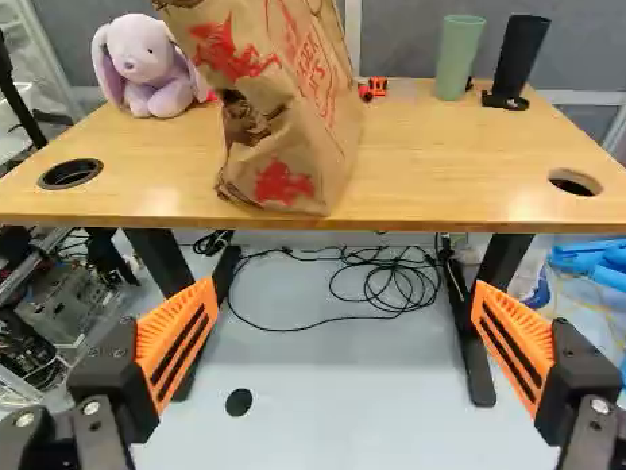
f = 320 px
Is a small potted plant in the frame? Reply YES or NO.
NO.
Where in the image do you see the floor, and how far from the camera (in centimeters)?
(336, 462), 85 centimeters
The point at (275, 119) and the plush rabbit seen at (145, 68): distance? [centimeters] A rough figure will do. Tell me briefly.
Roughly 46 centimeters.
Can you tell me which is farther away, the point at (302, 390) or the green cup? Tell me briefly.
the point at (302, 390)
Estimate depth: the point at (513, 392). [centimeters] A rough figure will do. Tell me briefly.
Roughly 92 centimeters.
